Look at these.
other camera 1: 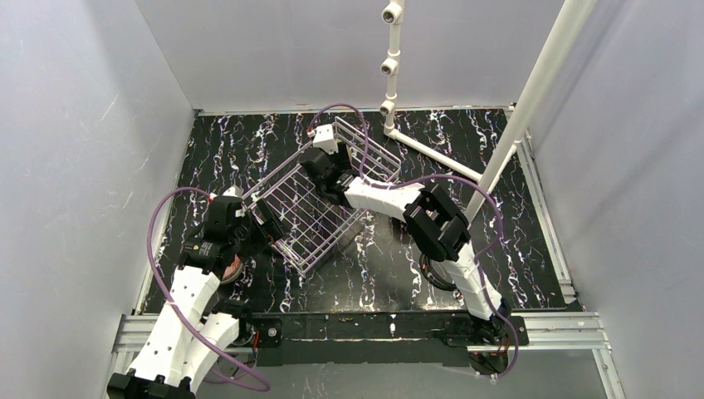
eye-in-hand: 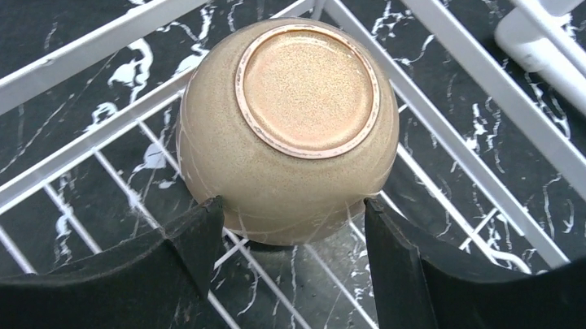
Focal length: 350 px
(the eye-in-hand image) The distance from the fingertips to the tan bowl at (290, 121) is four centimetres.
